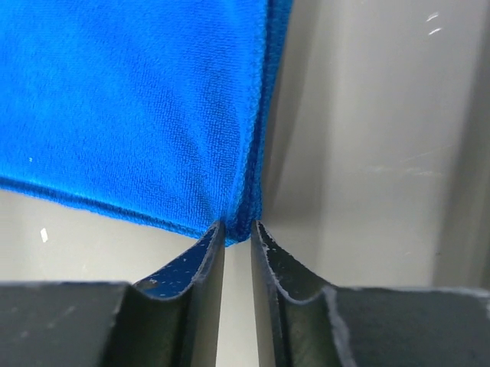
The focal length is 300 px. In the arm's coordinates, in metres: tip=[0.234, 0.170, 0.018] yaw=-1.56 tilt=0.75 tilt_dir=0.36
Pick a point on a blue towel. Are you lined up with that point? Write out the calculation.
Blue towel: at (135, 101)
Going straight down, the gripper lands at: (238, 225)
Gap right in the image ≈ -0.055 m
Gap up in the image ≈ 0.062 m
Image right, in the arm's axes = (cos(yaw), sin(yaw)) = (cos(-1.56), sin(-1.56)) = (0.011, -1.000)
Image up, in the arm's axes = (-sin(yaw), cos(yaw)) = (1.000, 0.011)
Move = gap right * image right + gap up * image up = -0.055 * (0.011, -1.000) + 0.062 * (1.000, 0.011) = (0.061, 0.056) m
Goal = tip + move = (0.234, 0.170) + (0.061, 0.056) = (0.295, 0.226) m
Length of the move = sqrt(0.061^2 + 0.056^2) = 0.083 m
Lined up (within 0.02 m)? 0.083 >= 0.02, so no
